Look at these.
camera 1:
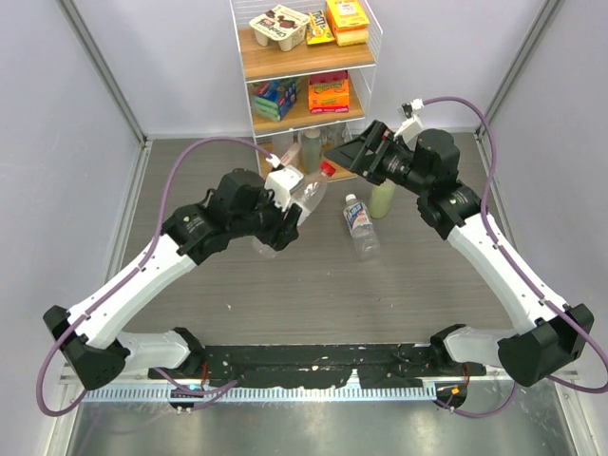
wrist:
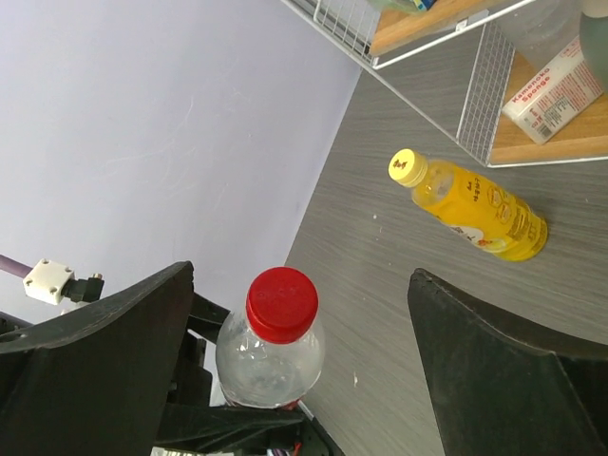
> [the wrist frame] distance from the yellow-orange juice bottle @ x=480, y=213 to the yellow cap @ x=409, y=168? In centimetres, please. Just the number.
9.3
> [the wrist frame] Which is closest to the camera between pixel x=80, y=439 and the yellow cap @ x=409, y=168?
pixel x=80, y=439
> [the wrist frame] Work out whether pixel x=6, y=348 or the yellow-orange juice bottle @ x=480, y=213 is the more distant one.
yellow-orange juice bottle @ x=480, y=213
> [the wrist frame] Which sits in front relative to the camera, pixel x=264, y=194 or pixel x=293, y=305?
pixel x=293, y=305
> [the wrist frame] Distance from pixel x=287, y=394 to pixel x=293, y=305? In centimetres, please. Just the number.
8.8
